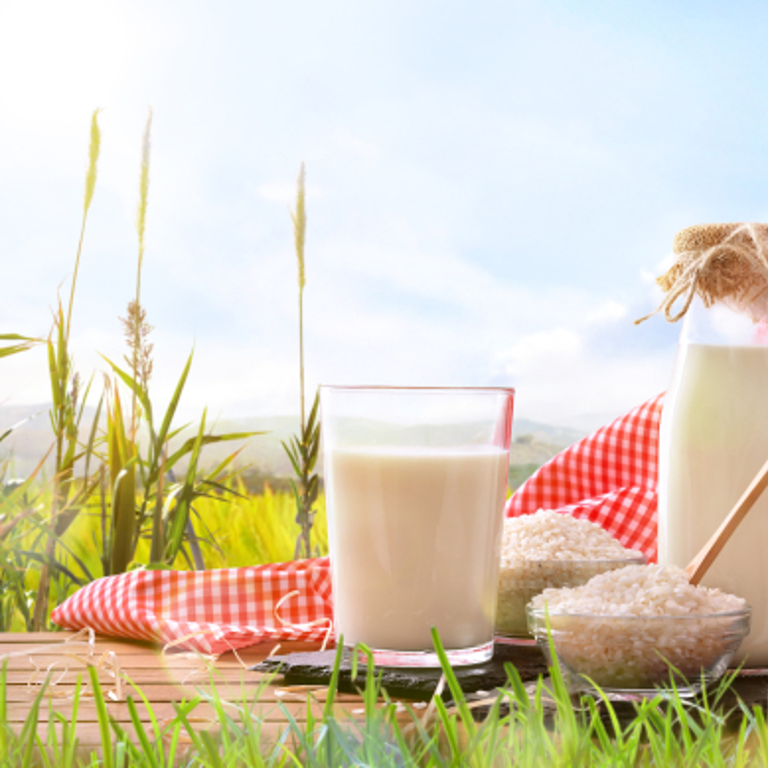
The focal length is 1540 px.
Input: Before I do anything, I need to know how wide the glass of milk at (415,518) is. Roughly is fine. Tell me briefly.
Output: Something like 7 cm.
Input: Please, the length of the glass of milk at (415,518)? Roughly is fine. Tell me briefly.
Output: Probably 11 cm.
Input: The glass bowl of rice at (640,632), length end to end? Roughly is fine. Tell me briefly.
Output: 8 cm end to end.
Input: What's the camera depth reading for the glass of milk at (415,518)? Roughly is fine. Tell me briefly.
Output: 62 cm from the camera.
